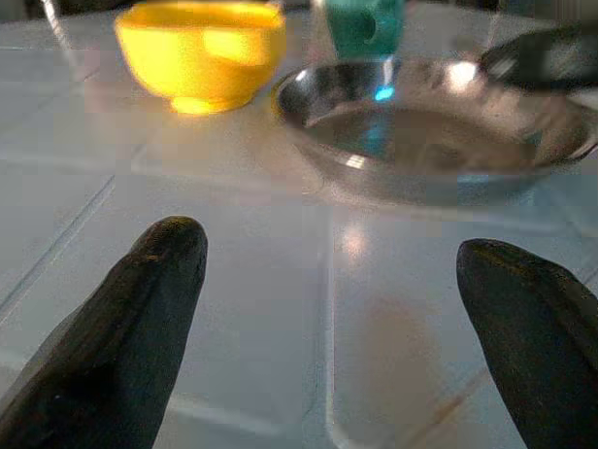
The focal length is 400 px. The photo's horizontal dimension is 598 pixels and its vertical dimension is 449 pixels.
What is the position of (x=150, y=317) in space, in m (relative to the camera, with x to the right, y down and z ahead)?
(-0.025, 0.016, 0.067)

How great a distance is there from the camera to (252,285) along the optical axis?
0.482 ft

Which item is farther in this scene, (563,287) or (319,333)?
(319,333)

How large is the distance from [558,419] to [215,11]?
33.3cm

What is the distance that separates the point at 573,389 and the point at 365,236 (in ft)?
0.363

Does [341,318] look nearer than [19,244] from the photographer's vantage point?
Yes

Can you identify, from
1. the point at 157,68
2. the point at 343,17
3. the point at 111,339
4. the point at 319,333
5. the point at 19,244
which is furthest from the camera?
the point at 343,17

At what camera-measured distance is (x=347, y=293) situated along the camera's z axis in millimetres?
143

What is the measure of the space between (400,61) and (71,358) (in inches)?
10.57

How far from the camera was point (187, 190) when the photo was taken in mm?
198

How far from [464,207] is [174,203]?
0.449 ft

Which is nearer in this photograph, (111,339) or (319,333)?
(111,339)

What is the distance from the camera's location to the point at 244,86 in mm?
256

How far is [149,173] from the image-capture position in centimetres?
21.1

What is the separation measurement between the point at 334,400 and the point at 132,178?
0.156 meters

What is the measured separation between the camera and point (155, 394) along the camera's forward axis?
0.071m

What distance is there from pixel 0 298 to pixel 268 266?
0.097 m

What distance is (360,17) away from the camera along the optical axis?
0.983 ft

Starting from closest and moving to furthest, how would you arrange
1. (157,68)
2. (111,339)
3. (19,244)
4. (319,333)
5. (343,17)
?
(111,339)
(319,333)
(19,244)
(157,68)
(343,17)

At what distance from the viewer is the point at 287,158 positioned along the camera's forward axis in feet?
0.719

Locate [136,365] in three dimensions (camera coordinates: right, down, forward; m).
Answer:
(-0.026, 0.022, 0.063)

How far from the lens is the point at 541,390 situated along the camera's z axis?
0.221 feet

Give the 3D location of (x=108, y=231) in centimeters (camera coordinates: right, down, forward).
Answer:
(-8.3, 0.3, 17.3)
